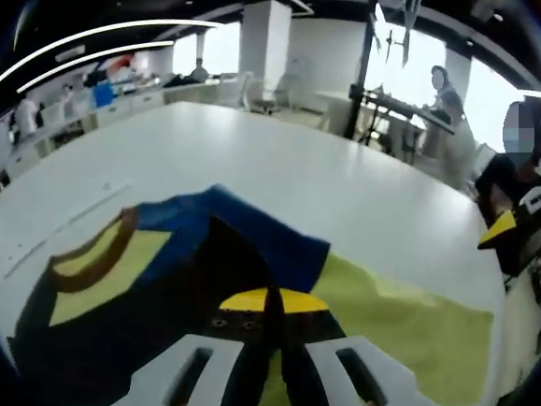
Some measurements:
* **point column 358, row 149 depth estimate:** 0.409 m
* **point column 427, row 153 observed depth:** 1.447 m
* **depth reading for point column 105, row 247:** 0.136 m
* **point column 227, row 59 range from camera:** 3.993 m
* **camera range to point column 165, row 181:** 0.243 m
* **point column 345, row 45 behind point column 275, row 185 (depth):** 2.865 m
